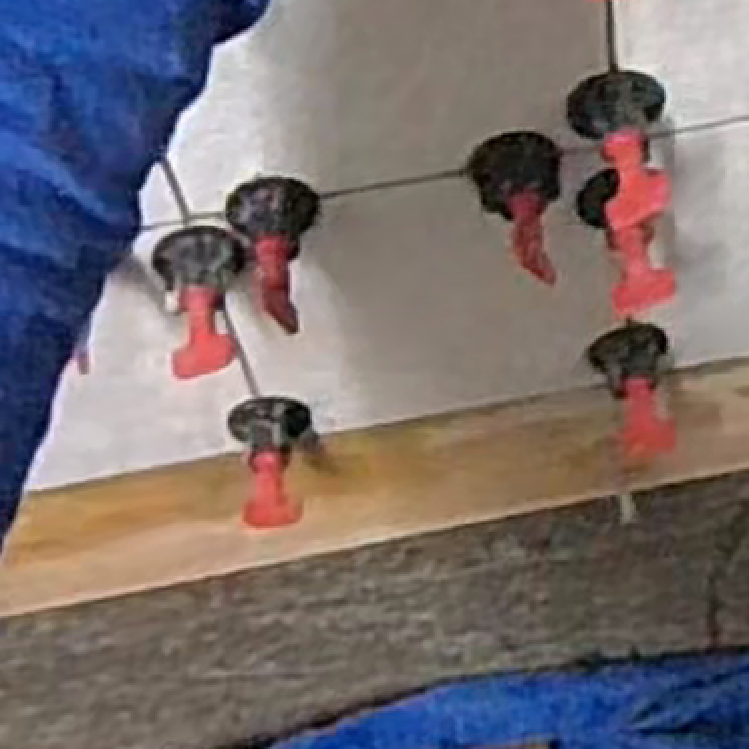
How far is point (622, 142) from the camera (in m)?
0.501
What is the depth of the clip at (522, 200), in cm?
53.2
